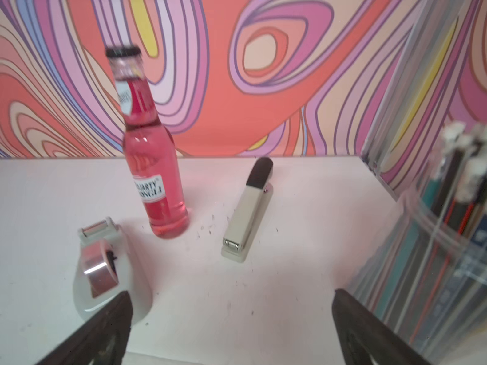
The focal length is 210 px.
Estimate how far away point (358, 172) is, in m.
0.420
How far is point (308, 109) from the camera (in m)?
0.418
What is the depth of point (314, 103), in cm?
41.1
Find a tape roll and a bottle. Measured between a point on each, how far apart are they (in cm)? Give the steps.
Tape roll: pixel (97, 256), depth: about 19.9 cm
Bottle: pixel (148, 142), depth: about 21.2 cm
Gap in the image plane: about 11.4 cm
Depth gap = 21.2 - 19.9 = 1.3 cm
Total distance = sqrt(gap in the image plane^2 + depth gap^2) = sqrt(11.4^2 + 1.3^2) = 11.5 cm
